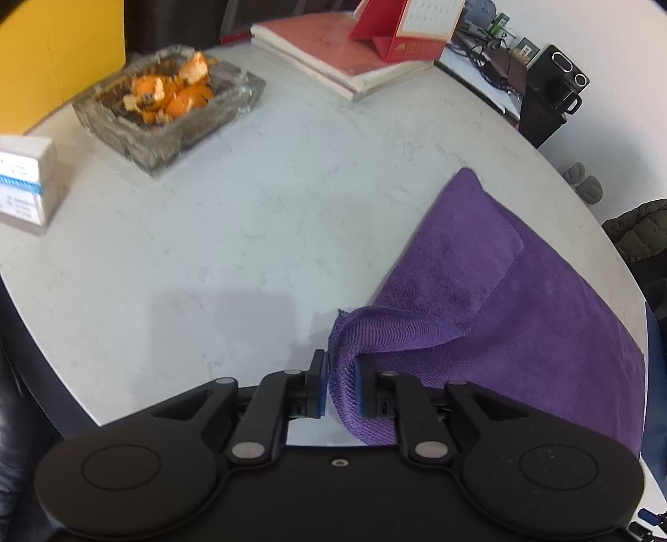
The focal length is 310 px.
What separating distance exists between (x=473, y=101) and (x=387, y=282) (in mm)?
440

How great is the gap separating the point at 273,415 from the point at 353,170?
0.246 metres

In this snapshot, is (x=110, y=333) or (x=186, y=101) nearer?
(x=110, y=333)

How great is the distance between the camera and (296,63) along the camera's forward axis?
0.313m

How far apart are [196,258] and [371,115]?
0.834 ft

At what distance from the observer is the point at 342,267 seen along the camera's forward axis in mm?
233

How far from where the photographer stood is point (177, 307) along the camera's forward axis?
18.4cm

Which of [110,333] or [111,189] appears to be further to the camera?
[111,189]

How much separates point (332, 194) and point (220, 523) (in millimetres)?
247

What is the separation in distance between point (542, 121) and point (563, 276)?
1573mm

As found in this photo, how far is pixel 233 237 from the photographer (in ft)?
0.704

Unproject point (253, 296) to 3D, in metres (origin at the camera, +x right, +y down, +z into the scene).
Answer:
(-0.057, 0.006, 0.203)

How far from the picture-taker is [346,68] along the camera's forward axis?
29.6cm

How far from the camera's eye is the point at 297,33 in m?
0.307

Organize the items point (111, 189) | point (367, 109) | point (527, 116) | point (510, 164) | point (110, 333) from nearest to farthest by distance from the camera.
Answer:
1. point (110, 333)
2. point (111, 189)
3. point (367, 109)
4. point (510, 164)
5. point (527, 116)

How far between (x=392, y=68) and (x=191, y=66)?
0.254 meters

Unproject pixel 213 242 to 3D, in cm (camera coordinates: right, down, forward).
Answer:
(-8.9, -3.2, 20.8)

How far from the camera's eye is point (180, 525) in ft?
0.122

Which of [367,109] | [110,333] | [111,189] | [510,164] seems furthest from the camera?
[510,164]

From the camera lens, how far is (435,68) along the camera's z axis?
1.510 ft

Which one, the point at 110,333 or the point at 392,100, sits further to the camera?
the point at 392,100

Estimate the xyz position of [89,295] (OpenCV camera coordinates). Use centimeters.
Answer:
(-17.2, 0.6, 16.5)

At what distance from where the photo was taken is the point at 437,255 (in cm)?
25.6
